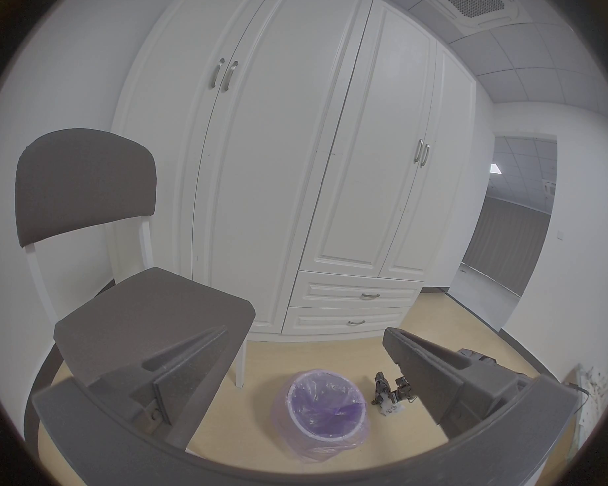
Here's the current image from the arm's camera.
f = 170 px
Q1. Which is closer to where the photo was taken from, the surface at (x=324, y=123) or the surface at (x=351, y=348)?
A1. The surface at (x=324, y=123).

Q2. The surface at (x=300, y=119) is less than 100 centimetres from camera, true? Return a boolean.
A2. True

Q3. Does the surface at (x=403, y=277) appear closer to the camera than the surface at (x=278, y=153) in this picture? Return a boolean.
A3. False

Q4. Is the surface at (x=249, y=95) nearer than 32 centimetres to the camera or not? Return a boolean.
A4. False

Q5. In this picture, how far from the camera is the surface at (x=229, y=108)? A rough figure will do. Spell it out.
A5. Forty-one centimetres.

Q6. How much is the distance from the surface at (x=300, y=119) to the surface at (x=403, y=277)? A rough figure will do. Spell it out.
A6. Eighty-seven centimetres.

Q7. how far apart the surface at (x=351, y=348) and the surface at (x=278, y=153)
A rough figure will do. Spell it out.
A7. One hundred two centimetres.

